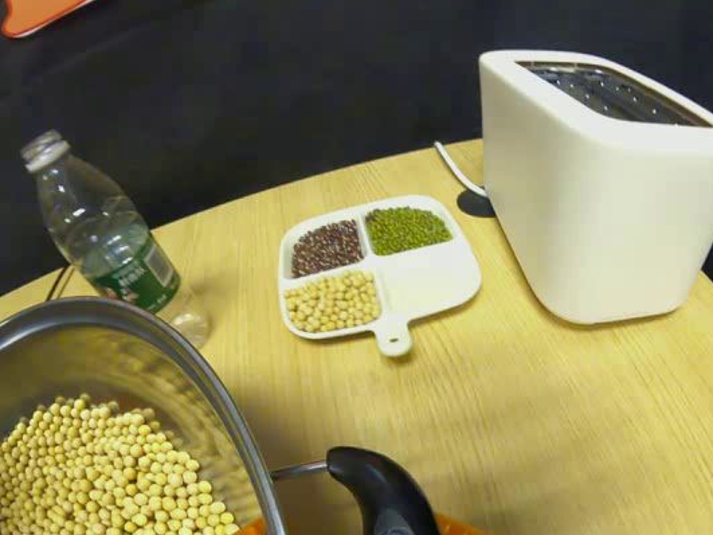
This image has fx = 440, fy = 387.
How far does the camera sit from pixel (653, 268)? 22.1cm.
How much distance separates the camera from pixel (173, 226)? 53.8cm.
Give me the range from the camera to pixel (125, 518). 15.5cm.
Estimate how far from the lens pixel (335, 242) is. 39.5cm.
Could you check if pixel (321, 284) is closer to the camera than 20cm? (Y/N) N.
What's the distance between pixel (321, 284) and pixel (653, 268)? 24.4cm.
